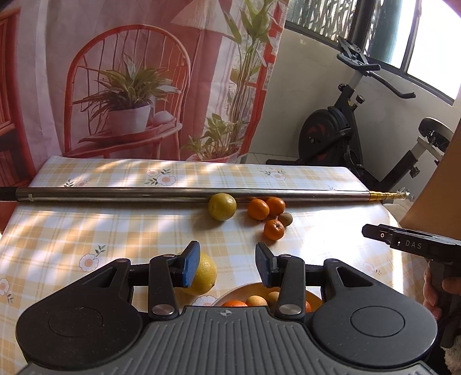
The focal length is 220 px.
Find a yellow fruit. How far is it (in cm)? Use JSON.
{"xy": [221, 204], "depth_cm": 35.3}
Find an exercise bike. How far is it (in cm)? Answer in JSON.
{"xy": [328, 137], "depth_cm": 119.9}
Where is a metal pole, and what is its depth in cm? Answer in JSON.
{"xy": [60, 194], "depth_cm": 30.9}
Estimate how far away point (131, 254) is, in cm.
28.5
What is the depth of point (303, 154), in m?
1.448
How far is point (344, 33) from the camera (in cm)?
117.3
